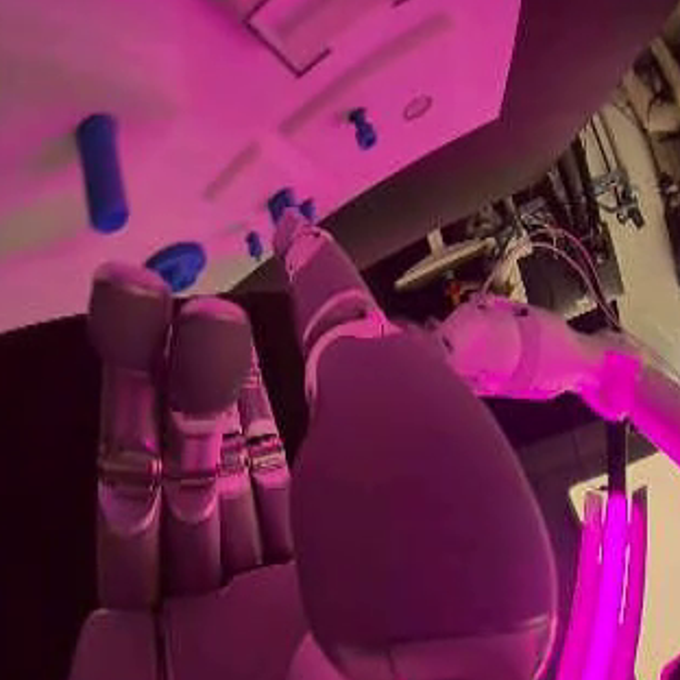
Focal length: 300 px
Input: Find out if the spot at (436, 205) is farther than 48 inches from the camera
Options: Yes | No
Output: No
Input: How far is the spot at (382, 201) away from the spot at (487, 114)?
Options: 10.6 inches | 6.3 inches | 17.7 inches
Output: 6.3 inches
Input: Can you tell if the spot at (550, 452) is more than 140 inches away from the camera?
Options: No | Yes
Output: No
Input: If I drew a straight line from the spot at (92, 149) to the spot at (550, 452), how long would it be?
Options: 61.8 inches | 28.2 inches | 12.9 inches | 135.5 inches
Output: 135.5 inches
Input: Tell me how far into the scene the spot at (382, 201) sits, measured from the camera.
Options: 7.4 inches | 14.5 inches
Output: 14.5 inches
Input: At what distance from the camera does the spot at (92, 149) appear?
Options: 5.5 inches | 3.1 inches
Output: 3.1 inches
